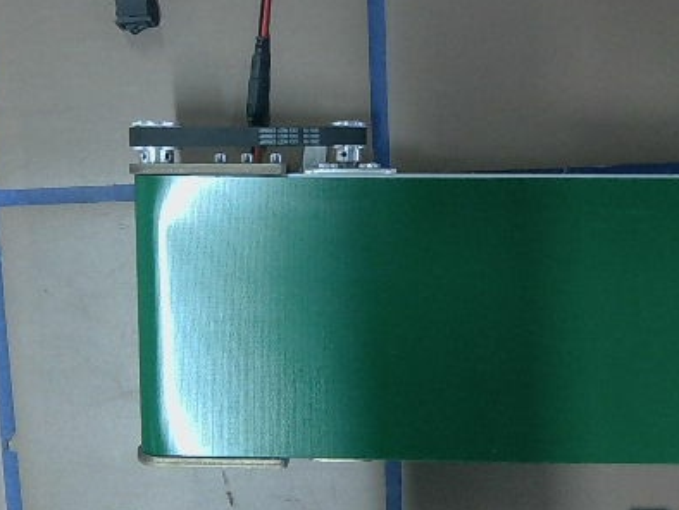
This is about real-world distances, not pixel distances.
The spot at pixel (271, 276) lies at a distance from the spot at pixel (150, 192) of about 7 centimetres.
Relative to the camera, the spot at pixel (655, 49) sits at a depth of 46 centimetres.
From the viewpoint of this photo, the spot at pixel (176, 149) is 41 centimetres away.
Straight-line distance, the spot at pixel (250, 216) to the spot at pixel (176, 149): 5 centimetres.
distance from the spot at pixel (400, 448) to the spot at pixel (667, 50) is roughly 27 centimetres
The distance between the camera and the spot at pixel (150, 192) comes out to 40 centimetres.
